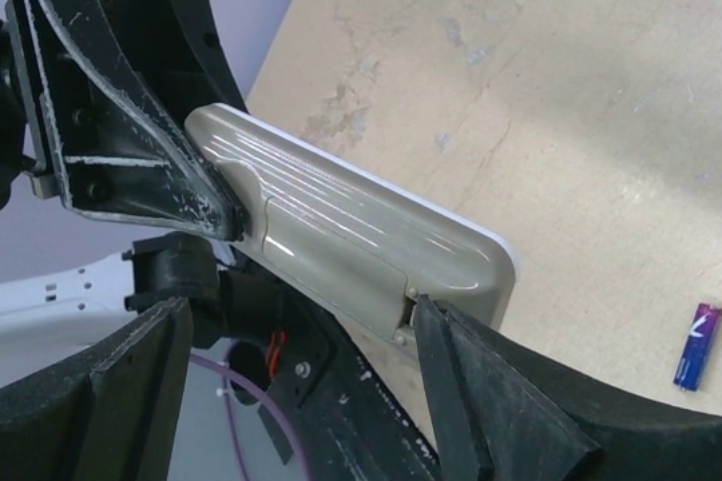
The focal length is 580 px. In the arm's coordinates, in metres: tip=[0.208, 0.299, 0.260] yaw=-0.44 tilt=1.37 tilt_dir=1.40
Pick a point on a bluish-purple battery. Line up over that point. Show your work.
Bluish-purple battery: pixel (707, 315)
Where the gripper would land: (382, 308)
Offset right in the picture ≈ 0.012 m
Offset up in the picture ≈ 0.022 m
Picture right, in the arm's axes = (cos(yaw), sin(yaw)) = (cos(-0.44), sin(-0.44)) = (0.905, -0.426)
Picture up, in the arm's axes = (-sin(yaw), cos(yaw)) = (0.426, 0.905)
Move = offset right × picture right + offset up × picture up = 0.012 × (0.905, -0.426) + 0.022 × (0.426, 0.905) = (0.020, 0.015) m
Goal = tip + move = (0.208, 0.299) + (0.020, 0.015) = (0.228, 0.314) m
Distance to move = √(0.020² + 0.015²) = 0.025 m
Lined up to begin with (within 0.02 m)? 0.025 ≥ 0.02, so no
